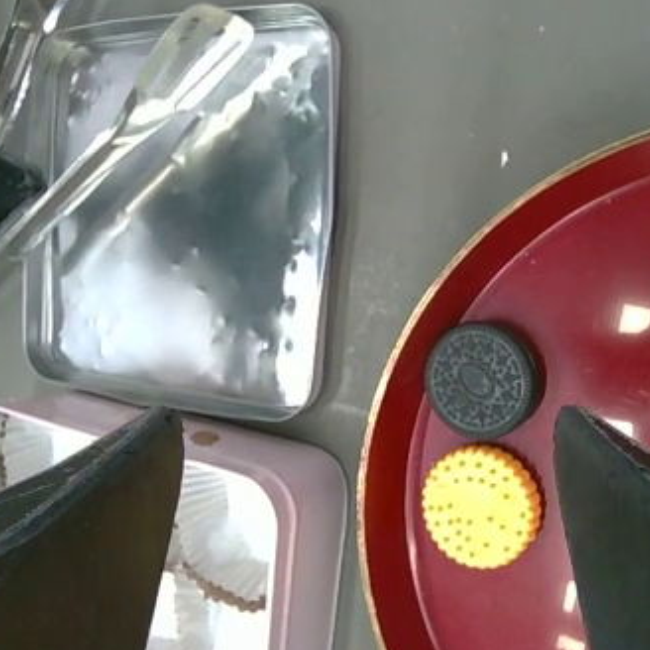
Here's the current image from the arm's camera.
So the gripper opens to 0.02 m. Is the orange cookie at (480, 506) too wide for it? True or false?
True
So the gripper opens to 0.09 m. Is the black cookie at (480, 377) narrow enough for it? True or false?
True
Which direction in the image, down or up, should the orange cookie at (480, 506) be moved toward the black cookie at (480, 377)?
Up
